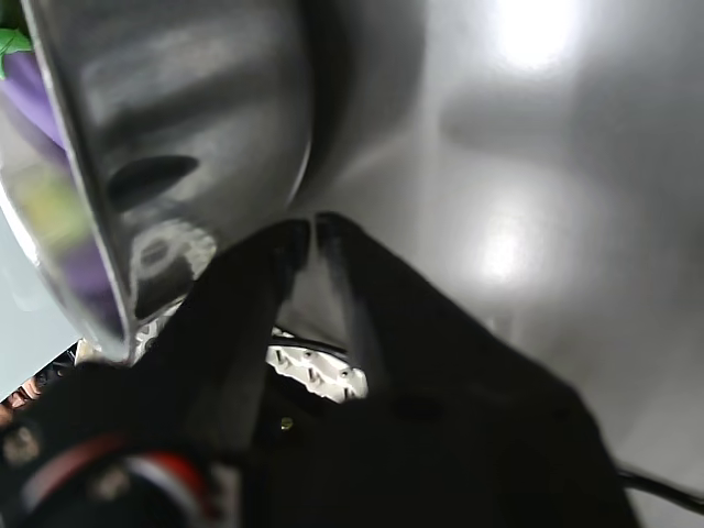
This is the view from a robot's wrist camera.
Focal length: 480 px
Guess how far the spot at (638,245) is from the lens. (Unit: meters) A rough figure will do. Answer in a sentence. In camera coordinates, the spot at (638,245) has a depth of 0.12 meters.
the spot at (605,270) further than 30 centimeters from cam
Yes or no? No
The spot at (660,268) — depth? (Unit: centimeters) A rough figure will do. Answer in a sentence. The depth of the spot at (660,268) is 11 centimeters.
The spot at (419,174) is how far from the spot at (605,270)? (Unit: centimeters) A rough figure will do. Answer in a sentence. A string stretched from the spot at (605,270) to the spot at (419,174) would measure 7 centimeters.
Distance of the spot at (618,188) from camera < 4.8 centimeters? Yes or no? No
